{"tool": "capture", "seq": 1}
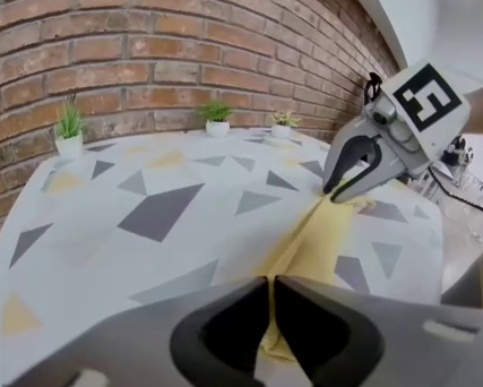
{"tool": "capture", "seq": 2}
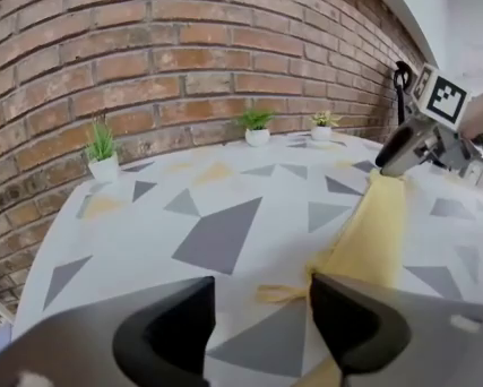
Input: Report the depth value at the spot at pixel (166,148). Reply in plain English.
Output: The depth is 15.5 inches.
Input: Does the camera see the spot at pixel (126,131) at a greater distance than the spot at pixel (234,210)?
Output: Yes.
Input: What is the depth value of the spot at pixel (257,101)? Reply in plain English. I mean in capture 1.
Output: Its depth is about 20.7 inches.
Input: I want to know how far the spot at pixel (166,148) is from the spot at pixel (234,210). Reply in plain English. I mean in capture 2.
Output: That's roughly 11.3 inches.
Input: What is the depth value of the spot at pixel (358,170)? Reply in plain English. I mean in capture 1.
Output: Estimated at 15.0 inches.
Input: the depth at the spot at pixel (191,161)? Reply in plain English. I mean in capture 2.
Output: 14.1 inches, roughly.
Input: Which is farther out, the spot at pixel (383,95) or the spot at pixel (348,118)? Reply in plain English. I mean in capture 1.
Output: The spot at pixel (348,118) is the farther one.
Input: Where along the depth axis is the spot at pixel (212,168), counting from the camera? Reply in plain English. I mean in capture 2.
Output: The spot at pixel (212,168) sits about 12.6 inches away.
